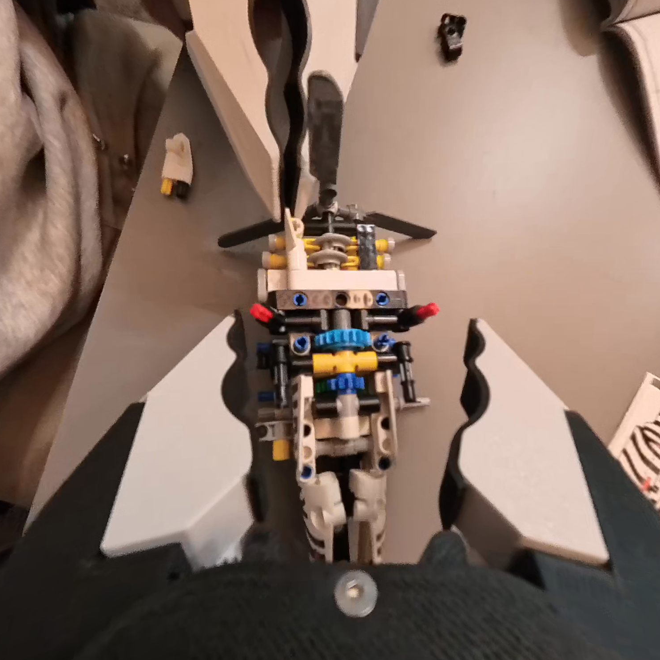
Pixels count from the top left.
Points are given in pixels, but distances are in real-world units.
measured distance the spot at column 396, row 40 to the spot at column 311, row 332 = 19.8 cm
the spot at column 307, row 341 depth value = 13.4 cm
depth of the spot at column 396, row 40 = 22.0 cm
d_depth(the spot at column 23, row 78, the spot at column 648, row 80) = 4.0 cm
the spot at column 362, row 348 distance to camera = 13.7 cm
the spot at column 171, row 251 distance from lens = 20.7 cm
the spot at column 311, row 332 distance from viewpoint = 13.9 cm
